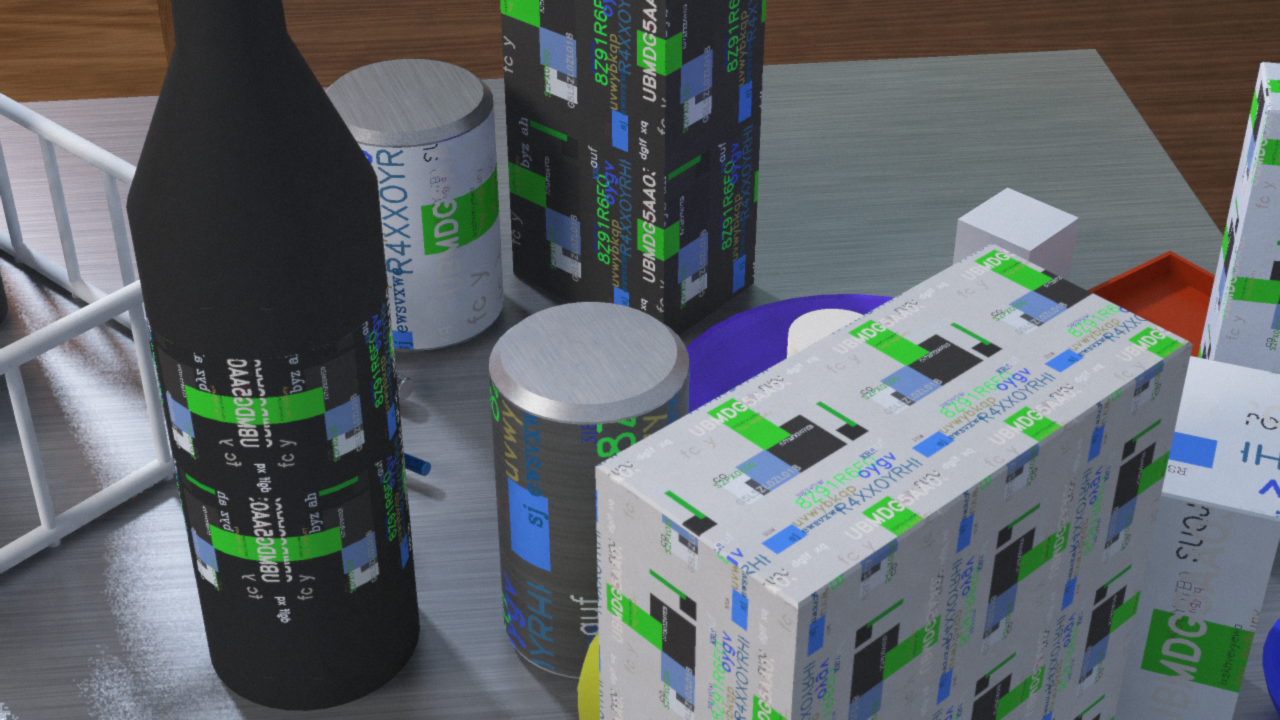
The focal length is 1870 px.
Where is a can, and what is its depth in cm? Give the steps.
Pixel: (431, 195)
Opposite edges: (400, 59), (474, 337)
Apparent span = √((474 - 400)² + (337 - 59)²) = 288 px
Physical span ≈ 12.4 cm
Depth = focal length · physical span / apparent span = 1870 · 12.4 / 288 = 80.5 cm
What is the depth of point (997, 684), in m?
0.48
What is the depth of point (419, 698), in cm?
65.4
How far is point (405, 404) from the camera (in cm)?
79.3
